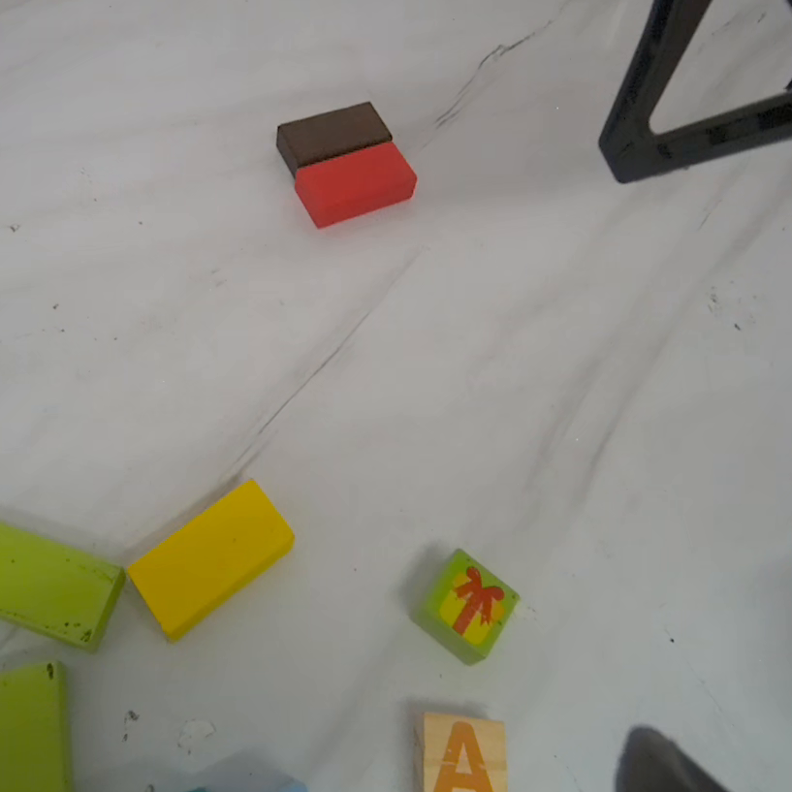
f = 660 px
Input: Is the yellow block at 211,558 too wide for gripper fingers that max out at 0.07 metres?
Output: no
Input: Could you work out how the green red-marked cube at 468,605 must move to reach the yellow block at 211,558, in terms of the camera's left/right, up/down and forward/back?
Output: 0.099 metres to the left, 0.016 metres up and 0.005 metres forward
